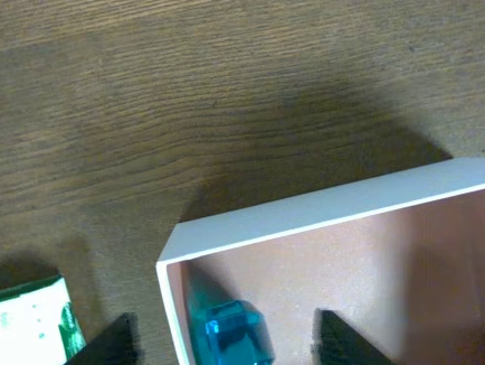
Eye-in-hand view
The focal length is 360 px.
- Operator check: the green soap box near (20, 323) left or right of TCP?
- The answer is left.
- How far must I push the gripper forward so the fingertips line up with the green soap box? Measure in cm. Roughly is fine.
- Approximately 9 centimetres.
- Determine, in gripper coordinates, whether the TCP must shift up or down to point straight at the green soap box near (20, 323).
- Shift down.
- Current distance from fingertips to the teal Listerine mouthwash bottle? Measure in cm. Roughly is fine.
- I'd put it at 8 centimetres.
